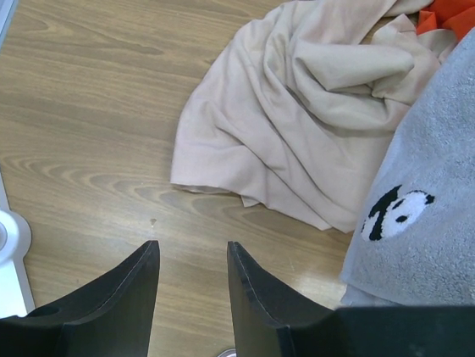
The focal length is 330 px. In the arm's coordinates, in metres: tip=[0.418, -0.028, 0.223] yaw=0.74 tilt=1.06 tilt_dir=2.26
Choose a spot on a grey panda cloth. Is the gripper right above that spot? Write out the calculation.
Grey panda cloth: pixel (411, 249)
Spot straight below the gripper: (185, 261)
Error right in the picture ≈ 0.121 m
Error up in the picture ≈ 0.001 m
Picture right, in the arm's axes = (cos(yaw), sin(yaw)) = (cos(0.74), sin(0.74)) = (0.738, 0.674)
Picture up, in the arm's axes = (-sin(yaw), cos(yaw)) = (-0.674, 0.738)
Move = error right · picture right + error up · picture up = 0.121 · (0.738, 0.674) + 0.001 · (-0.674, 0.738) = (0.089, 0.082) m
Target = tip + move = (0.418, -0.028) + (0.089, 0.082) = (0.507, 0.054) m
Distance to move = √(0.089² + 0.082²) = 0.121 m
Lined up (within 0.02 m)? 0.121 ≥ 0.02, so no
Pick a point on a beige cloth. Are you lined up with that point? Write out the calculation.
Beige cloth: pixel (291, 118)
Spot straight below the gripper: (185, 261)
Error right in the picture ≈ 0.108 m
Error up in the picture ≈ 0.145 m
Picture right, in the arm's axes = (cos(yaw), sin(yaw)) = (cos(0.74), sin(0.74)) = (0.738, 0.674)
Picture up, in the arm's axes = (-sin(yaw), cos(yaw)) = (-0.674, 0.738)
Move = error right · picture right + error up · picture up = 0.108 · (0.738, 0.674) + 0.145 · (-0.674, 0.738) = (-0.018, 0.180) m
Target = tip + move = (0.418, -0.028) + (-0.018, 0.180) = (0.400, 0.152) m
Distance to move = √((-0.018)² + 0.180²) = 0.181 m
Lined up (within 0.02 m)? 0.181 ≥ 0.02, so no
